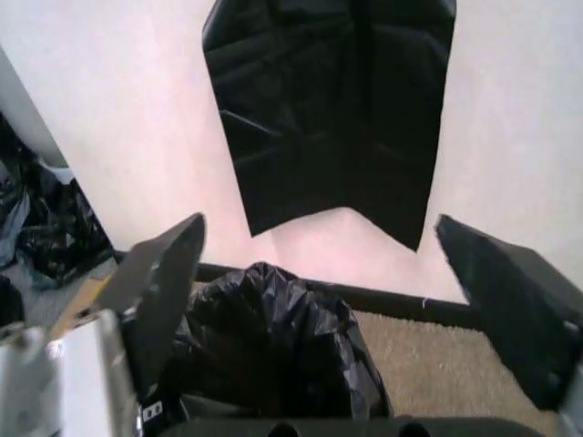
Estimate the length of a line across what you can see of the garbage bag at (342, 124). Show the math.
Real size ≈ 27.6 cm
Edge pixels: (222, 124), (439, 124)
Apparent size = 439 − 222 = 217 px
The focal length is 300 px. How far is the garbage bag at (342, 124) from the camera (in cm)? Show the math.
Distance = focal length × real size ÷ apparent size = 300 × 27.6 ÷ 217 = 38.2 cm
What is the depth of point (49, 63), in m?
0.529
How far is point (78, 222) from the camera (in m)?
0.834
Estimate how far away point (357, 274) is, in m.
0.594
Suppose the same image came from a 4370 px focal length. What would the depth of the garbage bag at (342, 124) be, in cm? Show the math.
Distance = focal length × real size ÷ apparent size = 4370 × 27.6 ÷ 217 = 555.8 cm
